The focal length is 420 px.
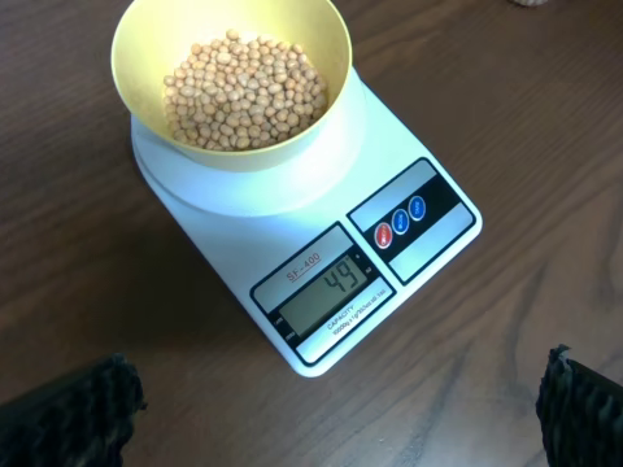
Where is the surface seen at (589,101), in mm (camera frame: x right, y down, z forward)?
(221, -105, 316)

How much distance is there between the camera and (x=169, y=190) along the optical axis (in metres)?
0.246

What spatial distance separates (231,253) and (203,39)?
0.132m

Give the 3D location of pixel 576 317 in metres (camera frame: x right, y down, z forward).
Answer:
(0.173, 0.055, 0.261)

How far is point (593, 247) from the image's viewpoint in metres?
0.277

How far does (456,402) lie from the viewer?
24.3cm

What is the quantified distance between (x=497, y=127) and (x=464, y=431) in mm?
212

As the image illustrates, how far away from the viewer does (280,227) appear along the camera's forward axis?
0.819 feet

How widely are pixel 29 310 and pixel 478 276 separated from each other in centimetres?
27.1

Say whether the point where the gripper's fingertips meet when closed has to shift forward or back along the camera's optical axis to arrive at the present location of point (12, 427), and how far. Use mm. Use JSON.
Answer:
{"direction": "back", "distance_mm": 30}

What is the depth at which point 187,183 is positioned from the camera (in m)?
0.241

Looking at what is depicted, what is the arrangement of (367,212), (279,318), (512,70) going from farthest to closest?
(512,70) → (367,212) → (279,318)

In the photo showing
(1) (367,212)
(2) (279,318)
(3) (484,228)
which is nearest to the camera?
(2) (279,318)

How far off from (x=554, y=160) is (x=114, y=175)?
0.308 meters

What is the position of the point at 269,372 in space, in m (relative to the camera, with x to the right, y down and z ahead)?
(-0.024, 0.081, 0.245)

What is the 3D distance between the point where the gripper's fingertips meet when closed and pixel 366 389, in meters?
0.162

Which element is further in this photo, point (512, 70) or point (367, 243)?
point (512, 70)

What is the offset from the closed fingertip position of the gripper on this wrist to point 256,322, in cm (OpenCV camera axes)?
(-3.6, 1.5, 14.2)

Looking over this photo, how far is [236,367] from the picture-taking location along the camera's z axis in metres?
0.246

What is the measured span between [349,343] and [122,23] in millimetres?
203

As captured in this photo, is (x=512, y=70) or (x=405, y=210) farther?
(x=512, y=70)

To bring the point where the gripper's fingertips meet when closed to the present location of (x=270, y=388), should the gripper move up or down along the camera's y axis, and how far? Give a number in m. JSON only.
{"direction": "down", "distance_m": 0.055}

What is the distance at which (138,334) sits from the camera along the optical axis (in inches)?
9.86

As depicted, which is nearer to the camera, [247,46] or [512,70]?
[247,46]

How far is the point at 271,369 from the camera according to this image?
9.70 inches

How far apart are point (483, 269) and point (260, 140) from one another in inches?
6.42

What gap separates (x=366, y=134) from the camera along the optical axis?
0.894 feet
